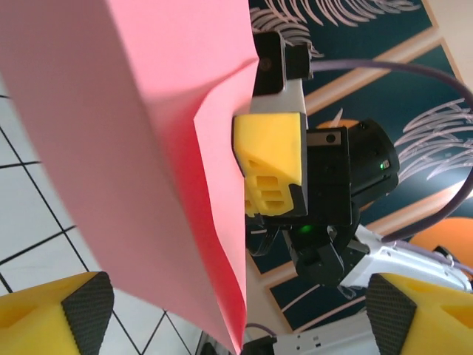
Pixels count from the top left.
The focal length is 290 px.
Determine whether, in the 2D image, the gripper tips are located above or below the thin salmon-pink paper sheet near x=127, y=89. below
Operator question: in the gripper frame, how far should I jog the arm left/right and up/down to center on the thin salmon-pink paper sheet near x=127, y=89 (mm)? left 28 mm; up 60 mm
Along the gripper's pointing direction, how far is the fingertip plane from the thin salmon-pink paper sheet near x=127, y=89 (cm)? about 0.5 cm
